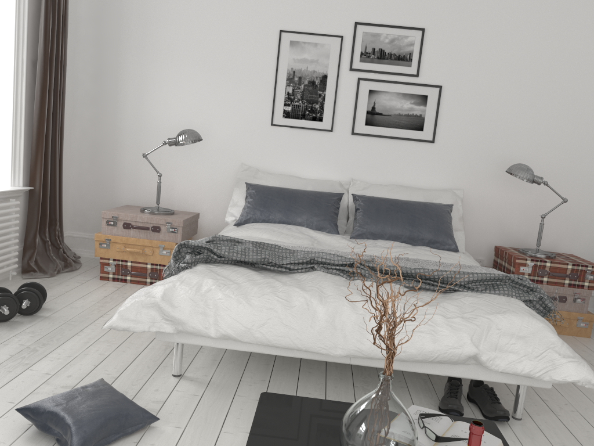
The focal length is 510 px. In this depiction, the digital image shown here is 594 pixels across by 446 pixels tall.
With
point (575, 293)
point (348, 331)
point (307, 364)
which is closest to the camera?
point (348, 331)

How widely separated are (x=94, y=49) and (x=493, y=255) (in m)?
3.97

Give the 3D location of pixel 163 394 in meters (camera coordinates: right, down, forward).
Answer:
(-0.61, 0.79, 2.36)

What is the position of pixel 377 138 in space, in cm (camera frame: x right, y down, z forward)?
(70, -74, 450)

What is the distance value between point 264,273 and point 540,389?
166 centimetres

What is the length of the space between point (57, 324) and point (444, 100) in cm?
344

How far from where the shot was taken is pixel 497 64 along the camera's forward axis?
171 inches

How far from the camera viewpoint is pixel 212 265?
2694 mm

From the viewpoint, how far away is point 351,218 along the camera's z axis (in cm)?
424

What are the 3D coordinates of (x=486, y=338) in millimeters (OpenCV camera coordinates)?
(852, 521, 2315)

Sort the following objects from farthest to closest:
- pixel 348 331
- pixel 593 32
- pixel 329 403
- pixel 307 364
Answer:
pixel 593 32 > pixel 307 364 > pixel 348 331 > pixel 329 403

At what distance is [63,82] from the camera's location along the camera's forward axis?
422cm

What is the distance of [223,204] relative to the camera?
465cm

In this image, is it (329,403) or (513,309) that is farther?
(513,309)

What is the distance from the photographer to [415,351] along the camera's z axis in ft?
7.44

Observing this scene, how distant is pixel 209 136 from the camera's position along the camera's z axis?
458 centimetres

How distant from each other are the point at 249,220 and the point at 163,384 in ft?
5.63

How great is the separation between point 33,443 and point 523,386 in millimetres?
2120

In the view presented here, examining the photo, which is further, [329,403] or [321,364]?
[321,364]

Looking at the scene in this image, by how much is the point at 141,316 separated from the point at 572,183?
150 inches

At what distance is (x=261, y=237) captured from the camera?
145 inches

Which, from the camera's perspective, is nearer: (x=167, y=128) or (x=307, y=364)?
(x=307, y=364)

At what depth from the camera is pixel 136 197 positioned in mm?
4694
